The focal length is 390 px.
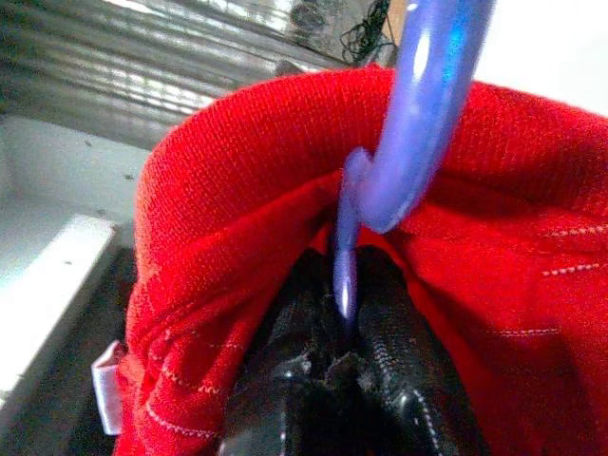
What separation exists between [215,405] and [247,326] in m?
0.02

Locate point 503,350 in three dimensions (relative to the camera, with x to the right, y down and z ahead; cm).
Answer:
(4.4, 2.8, 8.5)

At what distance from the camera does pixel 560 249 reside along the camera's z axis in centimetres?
7.1

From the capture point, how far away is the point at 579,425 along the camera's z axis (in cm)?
8.1

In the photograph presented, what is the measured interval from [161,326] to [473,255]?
0.06 metres

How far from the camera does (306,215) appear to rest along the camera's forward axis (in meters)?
0.07

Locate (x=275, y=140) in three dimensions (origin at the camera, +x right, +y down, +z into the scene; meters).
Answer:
(-0.005, -0.014, 0.065)

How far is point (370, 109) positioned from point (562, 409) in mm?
76

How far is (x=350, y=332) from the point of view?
0.229 ft

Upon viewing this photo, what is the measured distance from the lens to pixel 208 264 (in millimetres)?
65

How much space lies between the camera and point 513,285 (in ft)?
0.26

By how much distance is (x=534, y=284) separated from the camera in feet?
0.25

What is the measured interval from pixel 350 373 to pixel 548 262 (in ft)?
0.15

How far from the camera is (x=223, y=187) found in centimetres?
6.6

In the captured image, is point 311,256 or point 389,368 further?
point 311,256
